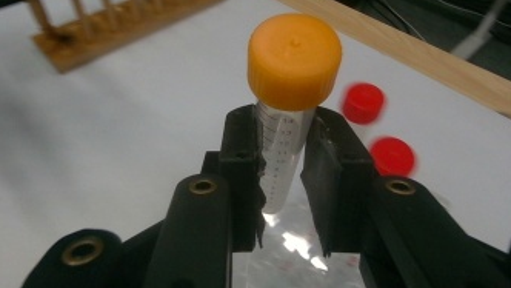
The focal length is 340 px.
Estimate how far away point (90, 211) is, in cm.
25.3
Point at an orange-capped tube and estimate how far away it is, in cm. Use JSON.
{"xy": [296, 48], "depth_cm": 5.7}
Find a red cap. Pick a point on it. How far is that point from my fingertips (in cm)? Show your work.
Where the fingertips would meet: at (275, 136), depth ≈ 11.2 cm
Red cap: at (364, 102), depth ≈ 16.3 cm
Ahead = object depth − fingertip depth = 16.3 − 11.2 = 5.1 cm
Right of the fingertips ≈ 4.7 cm
Down from the fingertips ≈ -1.3 cm
Total distance = √(ahead² + right² + down²) = √(5.1² + 4.7² + (-1.3)²) = 7.1 cm
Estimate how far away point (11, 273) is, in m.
0.222
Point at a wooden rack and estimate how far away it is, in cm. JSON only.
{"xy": [76, 42], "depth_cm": 37.0}
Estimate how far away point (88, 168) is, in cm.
27.9
